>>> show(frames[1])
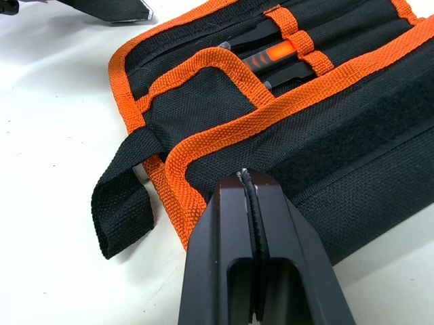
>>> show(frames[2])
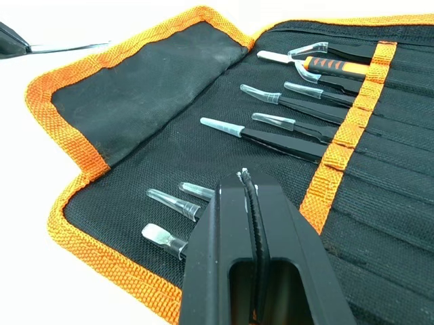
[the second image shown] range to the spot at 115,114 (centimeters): 14
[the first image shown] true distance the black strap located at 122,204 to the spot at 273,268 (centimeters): 6
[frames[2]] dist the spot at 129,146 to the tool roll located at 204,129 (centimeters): 4
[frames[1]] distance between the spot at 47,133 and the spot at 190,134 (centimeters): 8
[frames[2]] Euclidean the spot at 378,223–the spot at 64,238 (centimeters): 12
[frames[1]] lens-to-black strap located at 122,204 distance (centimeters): 10
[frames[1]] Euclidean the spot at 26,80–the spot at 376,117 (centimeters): 19
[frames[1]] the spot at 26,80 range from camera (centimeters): 17
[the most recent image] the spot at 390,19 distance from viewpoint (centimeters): 16
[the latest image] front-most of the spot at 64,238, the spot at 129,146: spot at 64,238
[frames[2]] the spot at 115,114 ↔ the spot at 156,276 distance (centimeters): 8
